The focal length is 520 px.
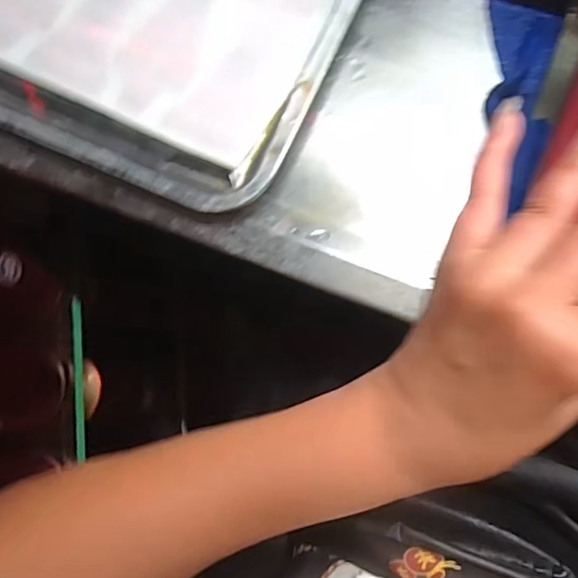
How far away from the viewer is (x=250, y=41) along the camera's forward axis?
0.385m

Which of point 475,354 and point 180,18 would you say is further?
point 180,18

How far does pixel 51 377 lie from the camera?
50.2 cm

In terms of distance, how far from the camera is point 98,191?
38.0 centimetres

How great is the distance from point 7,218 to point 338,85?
28.9 cm

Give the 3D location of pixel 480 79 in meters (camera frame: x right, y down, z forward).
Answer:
(0.131, -0.139, 0.344)

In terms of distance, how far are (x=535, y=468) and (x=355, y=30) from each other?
0.316m

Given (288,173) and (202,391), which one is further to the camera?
(202,391)

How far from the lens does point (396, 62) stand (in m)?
0.357

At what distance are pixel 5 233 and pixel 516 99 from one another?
15.74 inches

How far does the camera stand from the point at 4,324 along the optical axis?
1.501 feet

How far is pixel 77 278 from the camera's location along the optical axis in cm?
53.2

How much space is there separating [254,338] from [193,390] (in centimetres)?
11.0

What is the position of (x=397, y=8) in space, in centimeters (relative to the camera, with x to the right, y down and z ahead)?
(7.8, -19.1, 36.4)

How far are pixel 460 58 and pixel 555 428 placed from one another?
0.263m

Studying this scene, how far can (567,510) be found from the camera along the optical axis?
317 mm

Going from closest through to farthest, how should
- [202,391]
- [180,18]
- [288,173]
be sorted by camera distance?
[288,173] < [180,18] < [202,391]

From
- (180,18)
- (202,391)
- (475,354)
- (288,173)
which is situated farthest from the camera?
(202,391)

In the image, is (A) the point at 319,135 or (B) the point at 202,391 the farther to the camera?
(B) the point at 202,391

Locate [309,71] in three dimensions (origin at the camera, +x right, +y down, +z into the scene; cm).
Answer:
(1.7, -13.9, 34.8)

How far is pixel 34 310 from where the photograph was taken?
48.8 centimetres

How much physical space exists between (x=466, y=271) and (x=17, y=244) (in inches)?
15.77

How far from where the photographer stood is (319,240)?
33.9cm
